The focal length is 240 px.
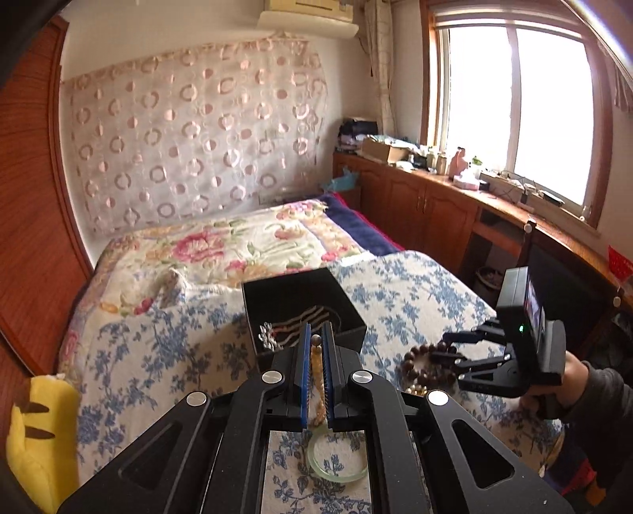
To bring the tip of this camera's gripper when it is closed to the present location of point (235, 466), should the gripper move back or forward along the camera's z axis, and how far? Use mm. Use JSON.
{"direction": "back", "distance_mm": 90}

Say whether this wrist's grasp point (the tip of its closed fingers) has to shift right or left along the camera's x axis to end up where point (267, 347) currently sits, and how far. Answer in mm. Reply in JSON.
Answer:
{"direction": "left", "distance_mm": 61}

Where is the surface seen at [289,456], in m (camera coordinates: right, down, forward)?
(-0.026, 0.186, 0.189)

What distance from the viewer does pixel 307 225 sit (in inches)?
50.08

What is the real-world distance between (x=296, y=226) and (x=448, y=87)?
173.0 cm

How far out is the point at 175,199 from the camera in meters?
1.731

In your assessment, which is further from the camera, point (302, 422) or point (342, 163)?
point (342, 163)

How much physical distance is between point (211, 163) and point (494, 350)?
209.6cm

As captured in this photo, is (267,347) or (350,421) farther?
(267,347)

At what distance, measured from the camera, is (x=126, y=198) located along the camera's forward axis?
149.5 centimetres

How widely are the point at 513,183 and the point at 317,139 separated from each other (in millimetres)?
1673

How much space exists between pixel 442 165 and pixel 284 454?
6.043ft

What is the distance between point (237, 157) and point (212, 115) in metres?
0.445

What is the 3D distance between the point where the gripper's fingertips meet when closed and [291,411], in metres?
0.064

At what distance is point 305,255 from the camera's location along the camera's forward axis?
3.357ft

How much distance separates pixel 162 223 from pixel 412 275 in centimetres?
205.0

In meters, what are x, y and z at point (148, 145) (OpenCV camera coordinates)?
(-1.318, -0.971, 1.387)

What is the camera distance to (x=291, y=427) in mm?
67

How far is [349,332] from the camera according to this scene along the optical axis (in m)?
0.259

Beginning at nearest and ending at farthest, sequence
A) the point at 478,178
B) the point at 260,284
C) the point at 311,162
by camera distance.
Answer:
the point at 260,284 < the point at 478,178 < the point at 311,162

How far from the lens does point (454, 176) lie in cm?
124.1

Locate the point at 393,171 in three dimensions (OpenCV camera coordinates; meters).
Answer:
(0.554, -0.699, 1.583)

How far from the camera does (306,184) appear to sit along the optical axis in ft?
7.182

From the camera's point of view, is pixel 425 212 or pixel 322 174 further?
pixel 322 174

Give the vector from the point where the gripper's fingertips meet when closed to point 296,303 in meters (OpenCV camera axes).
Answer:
(-0.030, 0.016, 0.231)

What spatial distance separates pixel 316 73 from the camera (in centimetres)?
164.5

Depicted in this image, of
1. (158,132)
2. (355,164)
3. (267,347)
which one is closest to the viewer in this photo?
(267,347)
